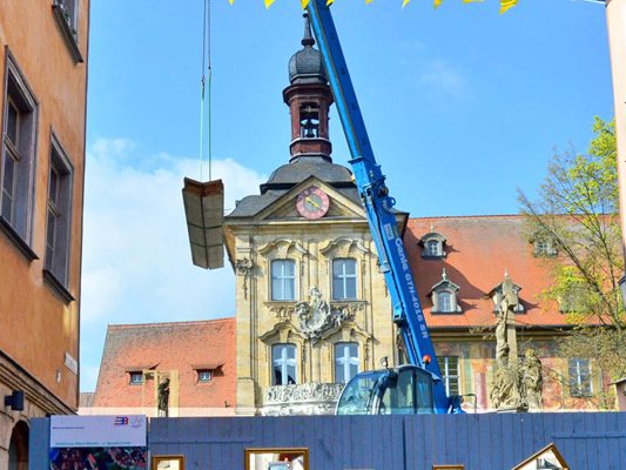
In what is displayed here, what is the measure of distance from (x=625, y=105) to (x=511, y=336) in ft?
47.5

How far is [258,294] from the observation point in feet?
159

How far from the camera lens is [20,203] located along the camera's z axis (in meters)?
13.3

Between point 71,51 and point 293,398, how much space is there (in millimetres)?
31227

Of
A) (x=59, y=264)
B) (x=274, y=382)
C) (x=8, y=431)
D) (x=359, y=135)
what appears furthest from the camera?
(x=274, y=382)

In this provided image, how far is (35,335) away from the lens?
14.0 meters

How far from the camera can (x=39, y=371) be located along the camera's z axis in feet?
47.2

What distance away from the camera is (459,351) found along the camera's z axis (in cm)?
4966

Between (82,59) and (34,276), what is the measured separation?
15.7ft

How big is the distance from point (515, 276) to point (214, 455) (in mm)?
42092

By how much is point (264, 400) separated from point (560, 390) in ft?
36.0

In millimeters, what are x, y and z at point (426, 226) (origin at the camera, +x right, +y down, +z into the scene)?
(5186, -401, 57335)

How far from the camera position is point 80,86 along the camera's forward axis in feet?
57.1

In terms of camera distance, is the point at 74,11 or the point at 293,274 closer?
the point at 74,11

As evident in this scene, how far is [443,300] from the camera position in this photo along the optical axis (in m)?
52.0

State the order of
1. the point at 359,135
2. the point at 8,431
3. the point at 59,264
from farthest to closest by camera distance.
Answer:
1. the point at 359,135
2. the point at 59,264
3. the point at 8,431

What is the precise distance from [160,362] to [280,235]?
8.65 metres

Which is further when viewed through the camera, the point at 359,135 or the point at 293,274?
the point at 293,274

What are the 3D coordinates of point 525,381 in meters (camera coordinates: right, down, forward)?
(4.99, 3.43, 29.60)

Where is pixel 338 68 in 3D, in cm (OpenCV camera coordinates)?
(43, -280, 2115)

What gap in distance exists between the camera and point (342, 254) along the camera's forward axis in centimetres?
4937

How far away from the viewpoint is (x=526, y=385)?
29677 mm

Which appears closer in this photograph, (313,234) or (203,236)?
(203,236)
